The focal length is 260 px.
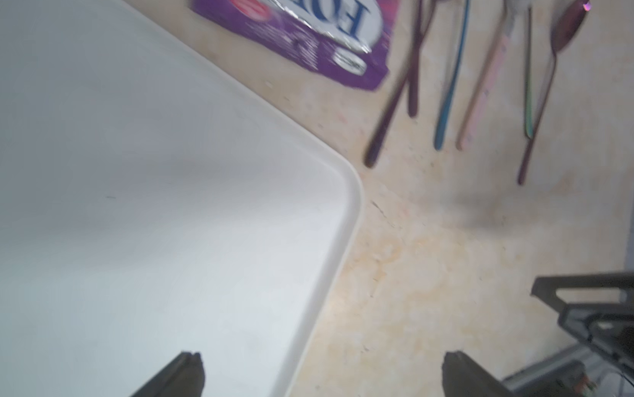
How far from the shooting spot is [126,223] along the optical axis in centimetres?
14.3

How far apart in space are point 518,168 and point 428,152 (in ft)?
0.49

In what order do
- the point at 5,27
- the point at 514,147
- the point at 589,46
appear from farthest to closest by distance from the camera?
the point at 589,46
the point at 514,147
the point at 5,27

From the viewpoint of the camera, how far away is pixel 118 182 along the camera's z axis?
140mm

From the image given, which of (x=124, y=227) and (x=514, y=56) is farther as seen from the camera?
(x=514, y=56)

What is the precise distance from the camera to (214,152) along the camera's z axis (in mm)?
161

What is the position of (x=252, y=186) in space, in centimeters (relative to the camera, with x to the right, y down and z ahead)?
(-4.4, -0.7, 17.2)

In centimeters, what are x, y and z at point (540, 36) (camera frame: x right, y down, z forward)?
(25.4, -17.2, 30.5)

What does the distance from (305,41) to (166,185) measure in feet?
0.38

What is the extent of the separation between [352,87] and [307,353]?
0.20 metres

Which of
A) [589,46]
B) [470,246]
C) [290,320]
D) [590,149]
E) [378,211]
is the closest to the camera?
[290,320]

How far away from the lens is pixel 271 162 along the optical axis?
177 millimetres

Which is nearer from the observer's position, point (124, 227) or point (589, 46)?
point (124, 227)

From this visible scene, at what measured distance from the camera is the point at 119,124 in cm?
13.8

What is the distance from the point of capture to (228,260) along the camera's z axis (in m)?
0.17

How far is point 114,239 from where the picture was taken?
14.1 cm

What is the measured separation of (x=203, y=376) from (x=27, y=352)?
0.12 metres

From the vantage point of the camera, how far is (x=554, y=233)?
0.36 metres

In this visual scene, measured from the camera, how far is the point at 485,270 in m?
0.30

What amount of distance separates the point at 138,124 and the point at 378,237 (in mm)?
188

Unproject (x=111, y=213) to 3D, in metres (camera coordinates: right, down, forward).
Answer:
(-0.115, 0.008, 0.139)

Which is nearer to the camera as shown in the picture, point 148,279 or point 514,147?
point 148,279

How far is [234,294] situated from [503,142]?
1.032 feet
